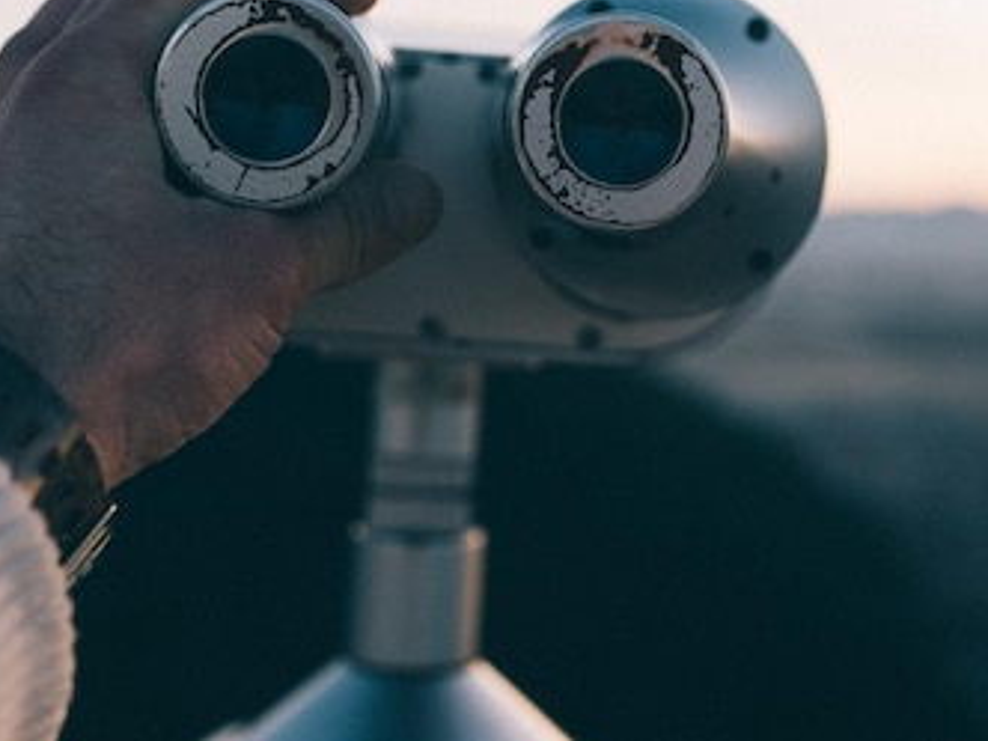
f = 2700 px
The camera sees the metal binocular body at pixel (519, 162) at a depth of 67.4 centimeters.
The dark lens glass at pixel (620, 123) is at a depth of 67.8 centimeters.
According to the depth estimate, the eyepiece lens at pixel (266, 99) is 66.7 centimeters from the camera.
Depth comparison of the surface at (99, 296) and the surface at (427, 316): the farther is the surface at (427, 316).
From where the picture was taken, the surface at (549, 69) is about 67.1 centimeters away.
